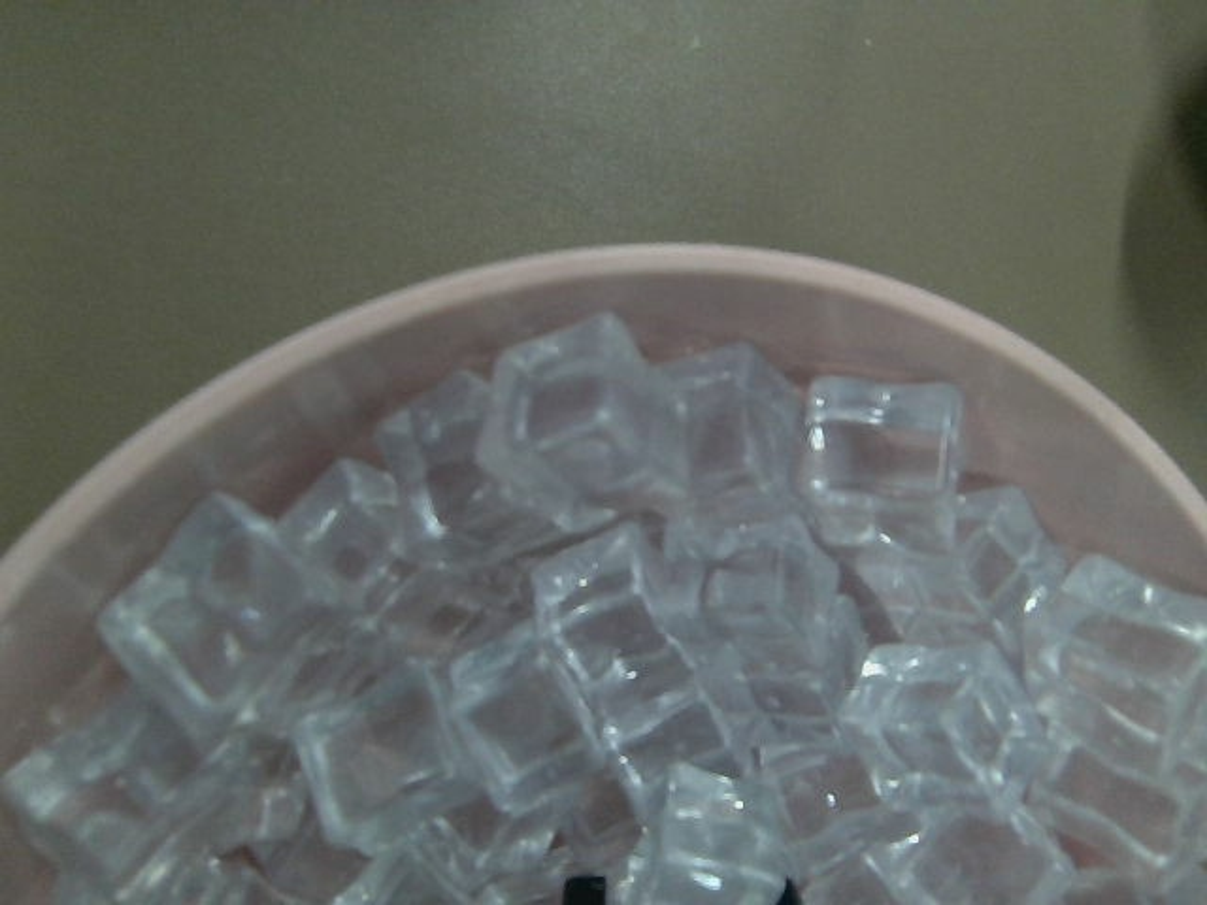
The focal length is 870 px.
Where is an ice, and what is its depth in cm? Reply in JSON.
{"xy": [585, 423], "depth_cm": 11.8}
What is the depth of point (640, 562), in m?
0.15
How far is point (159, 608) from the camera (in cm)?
11.7
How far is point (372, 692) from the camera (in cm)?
14.3
